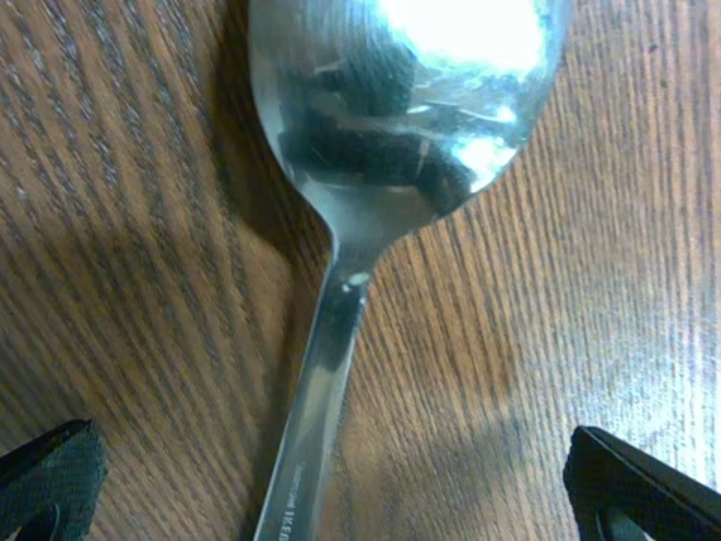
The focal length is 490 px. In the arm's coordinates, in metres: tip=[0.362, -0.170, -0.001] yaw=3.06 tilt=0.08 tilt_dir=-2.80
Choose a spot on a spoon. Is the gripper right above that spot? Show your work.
Spoon: at (403, 83)
Where the gripper would land: (327, 428)
Error right in the picture ≈ 0.008 m
Error up in the picture ≈ 0.067 m
Picture right, in the arm's axes = (cos(yaw), sin(yaw)) = (cos(3.06), sin(3.06)) = (-0.997, 0.082)
Picture up, in the arm's axes = (-sin(yaw), cos(yaw)) = (-0.082, -0.997)
Move = error right × picture right + error up × picture up = 0.008 × (-0.997, 0.082) + 0.067 × (-0.082, -0.997) = (-0.013, -0.066) m
New position = tip + move = (0.362, -0.170) + (-0.013, -0.066) = (0.349, -0.236) m
Distance to move = √((-0.013)² + (-0.066)²) = 0.067 m
Lined up (within 0.02 m)? 0.067 ≥ 0.02, so no
